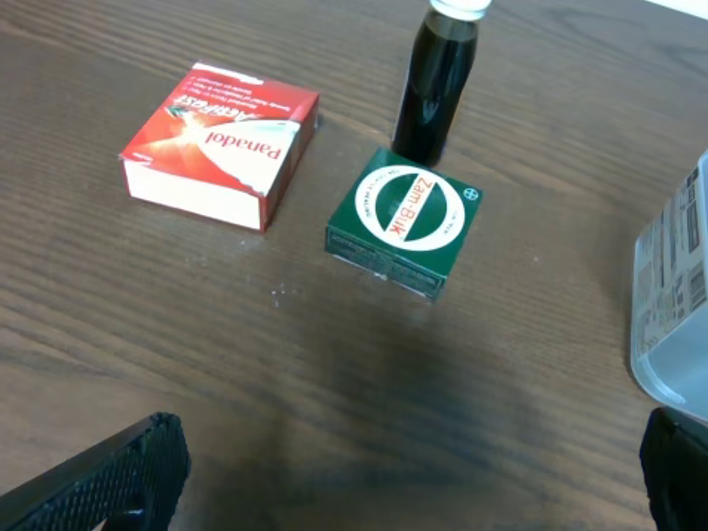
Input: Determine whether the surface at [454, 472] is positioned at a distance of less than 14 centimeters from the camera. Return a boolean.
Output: False
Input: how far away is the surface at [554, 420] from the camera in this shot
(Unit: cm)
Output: 21.0 centimeters
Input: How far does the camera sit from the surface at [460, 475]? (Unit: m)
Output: 0.193 meters
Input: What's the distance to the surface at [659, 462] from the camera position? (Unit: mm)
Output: 84 millimeters
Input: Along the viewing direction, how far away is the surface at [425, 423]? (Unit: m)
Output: 0.204 meters
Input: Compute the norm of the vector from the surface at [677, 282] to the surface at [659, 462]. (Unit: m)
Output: 0.139 meters
